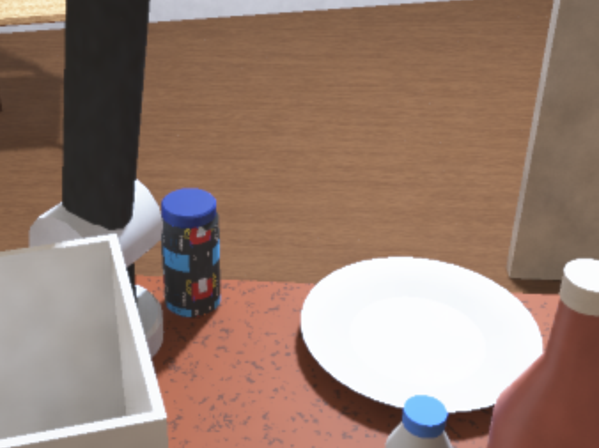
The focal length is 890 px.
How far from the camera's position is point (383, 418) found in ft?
2.77

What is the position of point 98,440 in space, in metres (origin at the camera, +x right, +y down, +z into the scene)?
(-0.120, 0.129, 0.525)

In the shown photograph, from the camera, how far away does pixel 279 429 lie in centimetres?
82.6

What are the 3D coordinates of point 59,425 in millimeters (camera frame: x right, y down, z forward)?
(-210, 178, 770)

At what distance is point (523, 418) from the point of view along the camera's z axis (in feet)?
1.88

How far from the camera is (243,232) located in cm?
219.6

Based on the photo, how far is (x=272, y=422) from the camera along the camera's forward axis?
2.732 feet

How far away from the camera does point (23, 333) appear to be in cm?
70.4

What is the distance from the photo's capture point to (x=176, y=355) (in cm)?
90.0

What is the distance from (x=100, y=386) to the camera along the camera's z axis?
76.0 centimetres

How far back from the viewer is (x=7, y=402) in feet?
2.42
